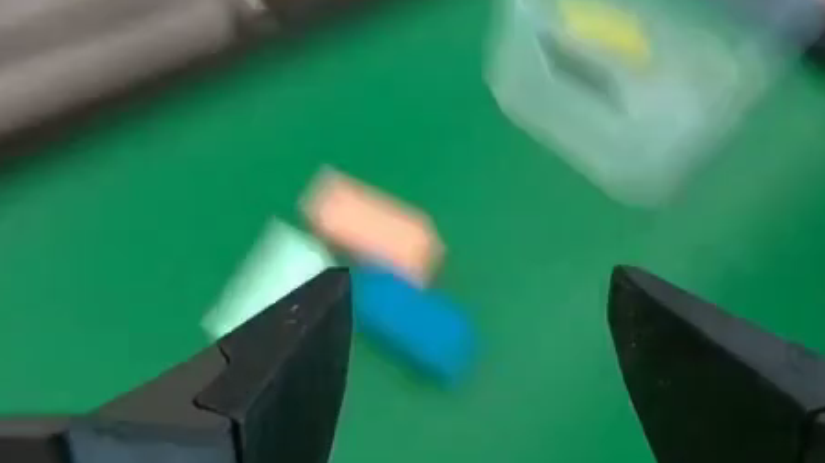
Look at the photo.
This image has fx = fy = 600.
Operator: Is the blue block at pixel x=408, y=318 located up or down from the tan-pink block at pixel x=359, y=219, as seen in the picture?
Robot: Down.
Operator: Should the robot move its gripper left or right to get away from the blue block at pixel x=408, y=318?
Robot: Right.
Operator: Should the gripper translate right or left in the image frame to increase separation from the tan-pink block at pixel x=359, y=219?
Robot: Right.
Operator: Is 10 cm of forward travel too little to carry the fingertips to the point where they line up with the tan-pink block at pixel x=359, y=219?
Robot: Yep.
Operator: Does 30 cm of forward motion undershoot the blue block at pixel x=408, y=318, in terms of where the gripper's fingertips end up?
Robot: Nope.
